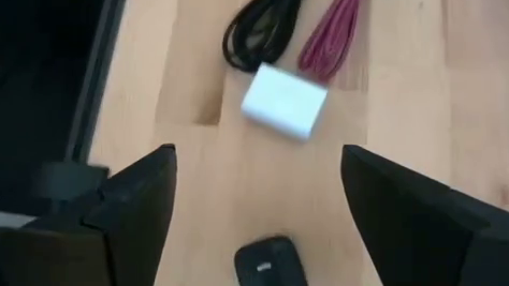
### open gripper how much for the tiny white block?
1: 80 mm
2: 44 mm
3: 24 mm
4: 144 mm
2

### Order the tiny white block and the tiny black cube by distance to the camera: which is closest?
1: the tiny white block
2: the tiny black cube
2

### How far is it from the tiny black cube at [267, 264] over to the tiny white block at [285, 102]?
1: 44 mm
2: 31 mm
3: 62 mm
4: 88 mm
4

